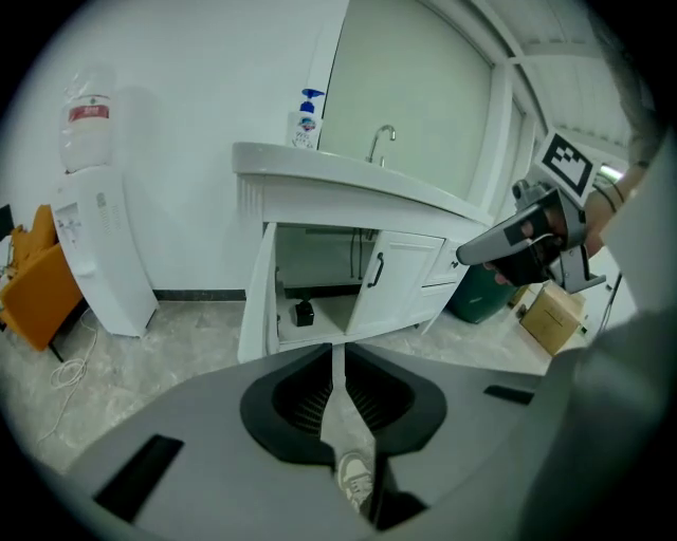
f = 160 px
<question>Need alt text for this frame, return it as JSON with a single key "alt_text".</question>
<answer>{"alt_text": "Fisheye view of a room with a white sink cabinet, one door open, a water dispenser on the left and a hand holding a gripper device on the right."}</answer>
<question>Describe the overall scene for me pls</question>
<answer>A wide fisheye view shows a white sink cabinet with a faucet, with one door open and a small black object inside. A water dispenser and some orange seating are on the left, while a hand on the right holds a handheld device with a black and white square marker. A cardboard box and a dark green container sit on the grey floor to the right.</answer>
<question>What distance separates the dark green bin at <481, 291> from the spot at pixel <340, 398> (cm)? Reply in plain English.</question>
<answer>The direct distance between the dark green bin at <481, 291> and the spot at pixel <340, 398> works out to 106.9 cm.</answer>
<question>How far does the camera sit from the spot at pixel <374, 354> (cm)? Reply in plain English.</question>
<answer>The camera sees the spot at pixel <374, 354> at a depth of 8.9 cm.</answer>
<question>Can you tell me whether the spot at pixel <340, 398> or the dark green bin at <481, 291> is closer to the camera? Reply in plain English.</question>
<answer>Out of the spot at pixel <340, 398> and the dark green bin at <481, 291>, closest to the camera is the spot at pixel <340, 398>.</answer>
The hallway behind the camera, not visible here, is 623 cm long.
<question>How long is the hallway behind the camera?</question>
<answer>The hallway behind the camera is 623 cm long.</answer>
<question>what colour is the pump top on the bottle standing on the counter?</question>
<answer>Blue</answer>
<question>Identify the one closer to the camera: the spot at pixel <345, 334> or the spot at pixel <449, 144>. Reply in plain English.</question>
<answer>In this photo, of the spot at pixel <345, 334> and the spot at pixel <449, 144>, the one closer to the camera is the spot at pixel <345, 334>.</answer>
